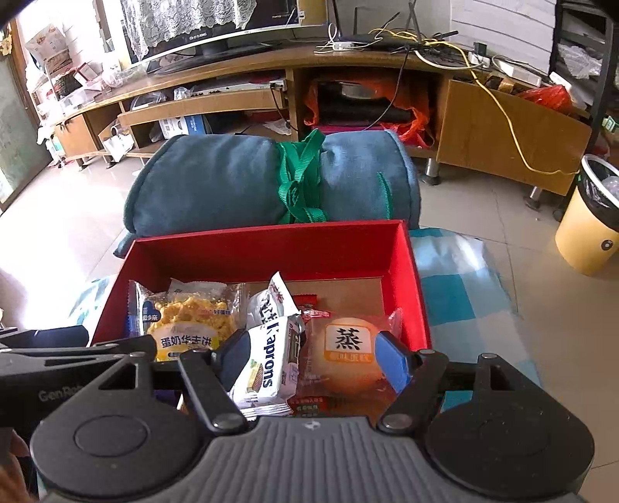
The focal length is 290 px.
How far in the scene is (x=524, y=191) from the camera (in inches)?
30.38

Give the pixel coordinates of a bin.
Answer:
(592, 217)

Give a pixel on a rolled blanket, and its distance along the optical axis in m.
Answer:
[217,182], 0.303 m

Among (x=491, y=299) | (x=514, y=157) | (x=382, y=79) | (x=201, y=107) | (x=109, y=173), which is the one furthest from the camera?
(x=109, y=173)

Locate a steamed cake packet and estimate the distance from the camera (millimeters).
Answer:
(348, 356), 195 millimeters

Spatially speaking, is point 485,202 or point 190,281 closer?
point 190,281

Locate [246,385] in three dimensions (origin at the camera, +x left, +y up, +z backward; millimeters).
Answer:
(46, -82, -187)

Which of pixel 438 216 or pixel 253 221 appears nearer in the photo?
pixel 253 221

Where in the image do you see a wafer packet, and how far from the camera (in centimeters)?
(267,368), 18.7 centimeters

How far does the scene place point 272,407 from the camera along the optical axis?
0.17 meters

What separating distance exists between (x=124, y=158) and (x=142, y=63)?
56.1cm

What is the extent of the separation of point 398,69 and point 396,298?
2.274ft

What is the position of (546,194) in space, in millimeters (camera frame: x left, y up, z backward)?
(-837, 264, -749)

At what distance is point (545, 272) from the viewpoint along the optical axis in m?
0.58

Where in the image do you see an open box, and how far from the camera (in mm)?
(267,248), 269 mm

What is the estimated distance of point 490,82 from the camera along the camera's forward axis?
46.9 cm

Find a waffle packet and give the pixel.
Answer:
(190, 321)

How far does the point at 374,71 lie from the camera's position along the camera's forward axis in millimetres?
635

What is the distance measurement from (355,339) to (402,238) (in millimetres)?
94

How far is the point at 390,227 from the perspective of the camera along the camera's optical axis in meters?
0.24

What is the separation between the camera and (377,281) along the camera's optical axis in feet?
0.94

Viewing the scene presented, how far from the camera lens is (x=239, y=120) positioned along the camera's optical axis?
91.8cm

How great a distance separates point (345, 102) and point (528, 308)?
71.8 cm
